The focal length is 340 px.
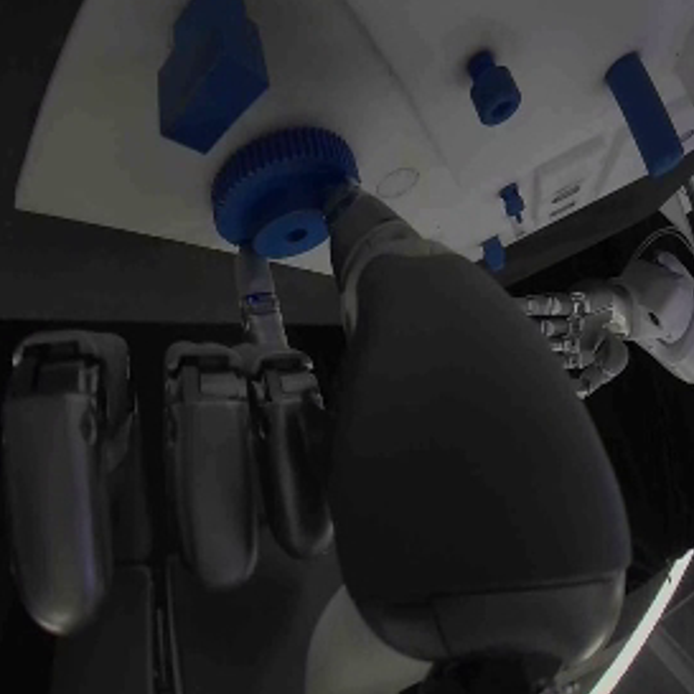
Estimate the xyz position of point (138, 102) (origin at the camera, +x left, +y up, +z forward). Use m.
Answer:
(0.058, 0.053, 0.073)

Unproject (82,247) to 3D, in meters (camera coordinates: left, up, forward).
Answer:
(0.119, 0.033, 0.123)

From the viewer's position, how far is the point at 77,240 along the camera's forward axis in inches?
4.58

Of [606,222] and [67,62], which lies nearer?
[67,62]

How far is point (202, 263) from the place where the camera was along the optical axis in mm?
175

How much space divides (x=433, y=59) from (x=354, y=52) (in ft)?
0.075

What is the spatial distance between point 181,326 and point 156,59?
0.209 m

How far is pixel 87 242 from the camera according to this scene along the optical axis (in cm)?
12.1

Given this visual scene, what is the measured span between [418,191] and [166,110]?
148mm

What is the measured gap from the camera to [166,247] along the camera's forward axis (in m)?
0.148

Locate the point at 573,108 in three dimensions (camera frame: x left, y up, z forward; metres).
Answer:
(-0.097, 0.079, 0.112)

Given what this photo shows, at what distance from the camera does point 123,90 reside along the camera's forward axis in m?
0.068

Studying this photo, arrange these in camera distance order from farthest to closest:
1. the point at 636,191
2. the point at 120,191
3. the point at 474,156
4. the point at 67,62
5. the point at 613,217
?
the point at 613,217, the point at 636,191, the point at 474,156, the point at 120,191, the point at 67,62

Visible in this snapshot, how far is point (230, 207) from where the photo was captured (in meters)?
0.113

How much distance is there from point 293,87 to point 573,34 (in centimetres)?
9.0

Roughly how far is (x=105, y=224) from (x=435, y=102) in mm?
129

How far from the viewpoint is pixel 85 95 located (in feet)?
0.206

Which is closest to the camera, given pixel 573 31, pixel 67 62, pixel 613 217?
pixel 67 62

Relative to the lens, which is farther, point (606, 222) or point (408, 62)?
point (606, 222)

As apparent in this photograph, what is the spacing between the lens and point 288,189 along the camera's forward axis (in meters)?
0.113

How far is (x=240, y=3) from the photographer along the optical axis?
55 millimetres

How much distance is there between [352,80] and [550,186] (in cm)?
18.5

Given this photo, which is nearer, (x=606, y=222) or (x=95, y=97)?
(x=95, y=97)
